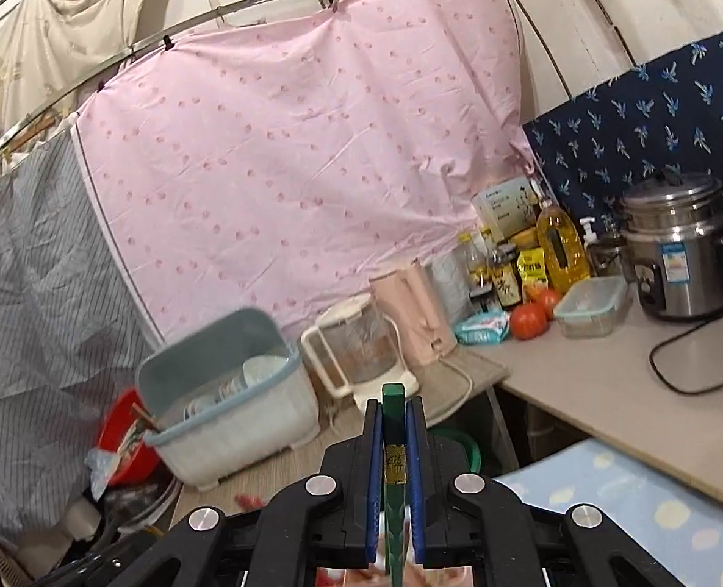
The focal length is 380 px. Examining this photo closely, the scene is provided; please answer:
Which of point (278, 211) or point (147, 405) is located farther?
point (278, 211)

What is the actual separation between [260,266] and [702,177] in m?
1.044

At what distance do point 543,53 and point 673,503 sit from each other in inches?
49.57

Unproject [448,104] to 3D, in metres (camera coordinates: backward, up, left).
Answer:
(-1.034, 0.583, -0.251)

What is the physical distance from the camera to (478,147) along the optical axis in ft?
3.595

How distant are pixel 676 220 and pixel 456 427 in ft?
2.433

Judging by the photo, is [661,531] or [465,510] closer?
[465,510]

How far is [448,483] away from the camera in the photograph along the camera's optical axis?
0.074 metres

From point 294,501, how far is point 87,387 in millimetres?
1165

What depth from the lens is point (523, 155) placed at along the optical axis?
114.0cm

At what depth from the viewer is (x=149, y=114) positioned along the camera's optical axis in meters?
0.853

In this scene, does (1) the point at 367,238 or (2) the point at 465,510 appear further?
(1) the point at 367,238

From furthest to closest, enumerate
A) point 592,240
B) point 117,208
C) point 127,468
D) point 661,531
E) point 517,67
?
point 517,67 > point 592,240 > point 117,208 > point 127,468 > point 661,531

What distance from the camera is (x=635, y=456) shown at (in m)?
0.374

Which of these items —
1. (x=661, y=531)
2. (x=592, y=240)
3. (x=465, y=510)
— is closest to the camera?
(x=465, y=510)

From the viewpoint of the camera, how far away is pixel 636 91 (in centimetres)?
63.3

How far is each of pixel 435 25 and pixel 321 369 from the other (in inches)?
41.50

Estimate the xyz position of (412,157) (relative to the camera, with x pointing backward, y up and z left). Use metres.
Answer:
(-1.075, 0.408, -0.145)

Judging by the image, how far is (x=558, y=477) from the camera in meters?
0.450

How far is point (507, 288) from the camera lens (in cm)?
101.8

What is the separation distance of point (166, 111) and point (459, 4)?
0.939 m

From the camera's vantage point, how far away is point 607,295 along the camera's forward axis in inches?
26.89

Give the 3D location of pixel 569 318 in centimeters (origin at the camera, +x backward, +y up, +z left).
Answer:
(-70.1, -4.7, -43.0)
